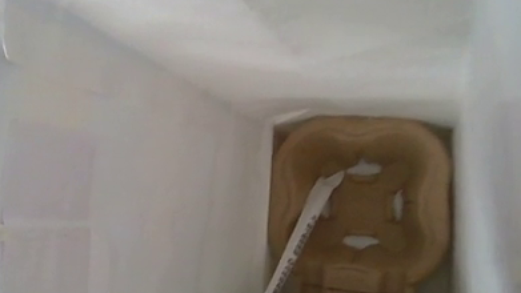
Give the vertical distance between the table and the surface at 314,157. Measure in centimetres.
It's 2.8 centimeters up.
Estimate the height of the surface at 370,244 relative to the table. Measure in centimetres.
Its height is 0.0 centimeters.
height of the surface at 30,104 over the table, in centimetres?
Its height is 25.0 centimeters.
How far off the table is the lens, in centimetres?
It's 36.7 centimeters up.
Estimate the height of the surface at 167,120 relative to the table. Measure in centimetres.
Its height is 17.2 centimeters.
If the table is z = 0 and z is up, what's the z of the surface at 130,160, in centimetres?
Its height is 19.5 centimeters.
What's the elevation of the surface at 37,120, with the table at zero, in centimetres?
Its height is 24.6 centimeters.
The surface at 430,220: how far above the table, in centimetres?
It's 4.0 centimeters up.
